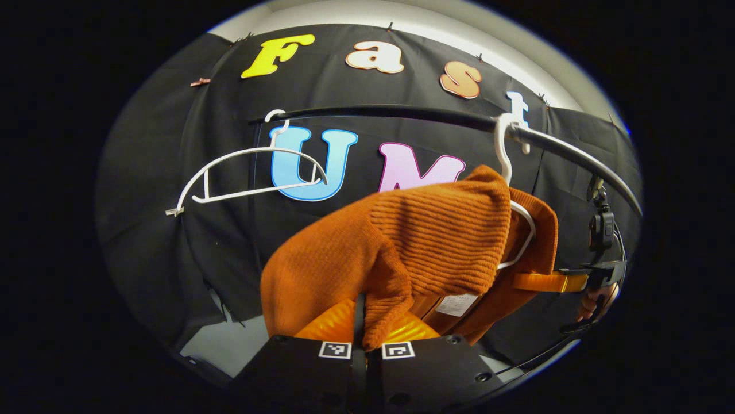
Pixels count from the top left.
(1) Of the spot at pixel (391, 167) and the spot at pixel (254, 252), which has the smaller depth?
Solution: the spot at pixel (254, 252)
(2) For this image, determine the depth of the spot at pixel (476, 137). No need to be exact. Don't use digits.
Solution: sixty-four centimetres
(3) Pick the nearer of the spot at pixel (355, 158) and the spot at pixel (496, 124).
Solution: the spot at pixel (496, 124)
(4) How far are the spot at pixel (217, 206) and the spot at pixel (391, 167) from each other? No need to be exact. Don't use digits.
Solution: seventy-seven centimetres
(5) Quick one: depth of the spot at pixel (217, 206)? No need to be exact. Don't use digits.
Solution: sixty-two centimetres
